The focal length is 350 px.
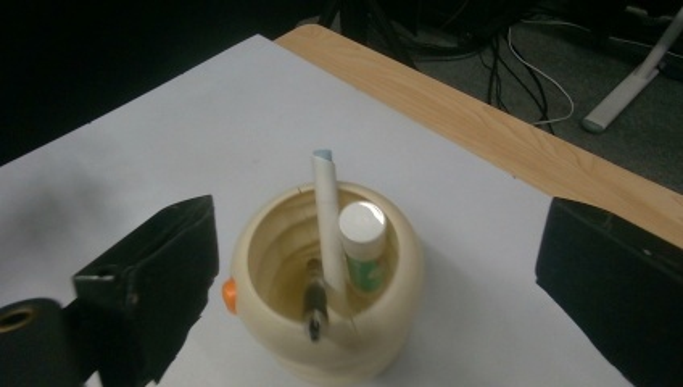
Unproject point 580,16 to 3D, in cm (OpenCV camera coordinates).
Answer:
(100.4, -73.7, 145.5)

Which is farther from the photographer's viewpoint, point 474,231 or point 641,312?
point 474,231

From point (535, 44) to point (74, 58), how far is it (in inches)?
65.09

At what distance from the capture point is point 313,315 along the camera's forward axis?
144 millimetres

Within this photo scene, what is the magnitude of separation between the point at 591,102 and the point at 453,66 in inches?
20.62

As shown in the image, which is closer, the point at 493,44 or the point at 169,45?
the point at 169,45

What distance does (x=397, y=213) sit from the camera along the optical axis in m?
0.19

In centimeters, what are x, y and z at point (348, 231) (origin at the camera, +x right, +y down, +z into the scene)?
(0.4, 2.0, 18.5)

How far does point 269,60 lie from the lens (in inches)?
18.16

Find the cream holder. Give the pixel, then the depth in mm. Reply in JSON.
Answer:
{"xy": [368, 337], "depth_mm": 157}

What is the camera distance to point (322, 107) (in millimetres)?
396

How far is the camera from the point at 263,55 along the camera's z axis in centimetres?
46.9

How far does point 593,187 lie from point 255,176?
32.4 centimetres

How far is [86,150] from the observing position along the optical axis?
38.3cm

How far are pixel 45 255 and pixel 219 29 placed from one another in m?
0.47

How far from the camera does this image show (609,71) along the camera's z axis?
1359 millimetres

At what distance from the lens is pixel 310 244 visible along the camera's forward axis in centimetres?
25.4

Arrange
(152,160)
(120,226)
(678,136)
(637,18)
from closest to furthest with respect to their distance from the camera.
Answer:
(120,226)
(152,160)
(678,136)
(637,18)
